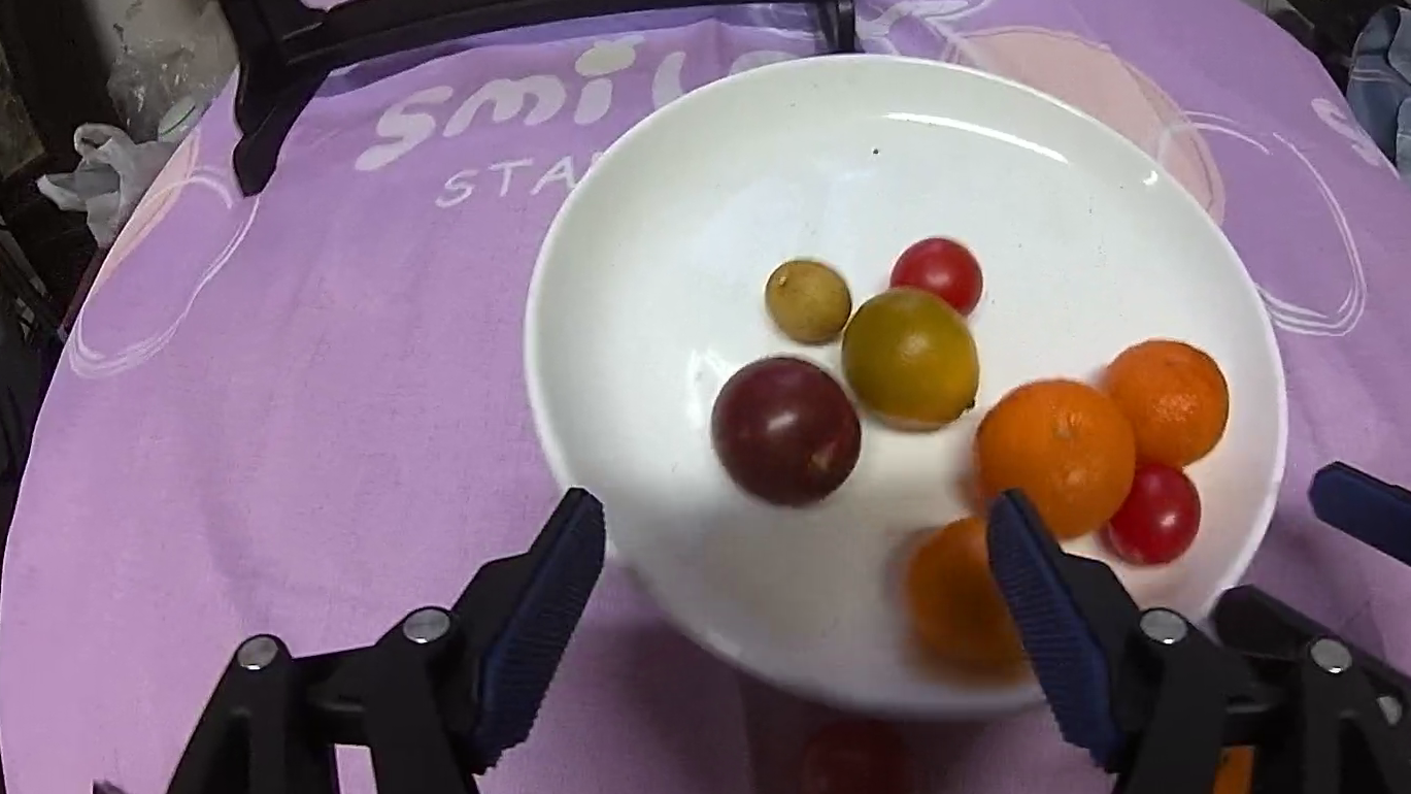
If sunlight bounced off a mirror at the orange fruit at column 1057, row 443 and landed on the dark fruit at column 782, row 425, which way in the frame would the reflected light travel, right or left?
left
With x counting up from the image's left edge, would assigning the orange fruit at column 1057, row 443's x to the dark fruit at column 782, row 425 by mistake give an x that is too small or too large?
too large
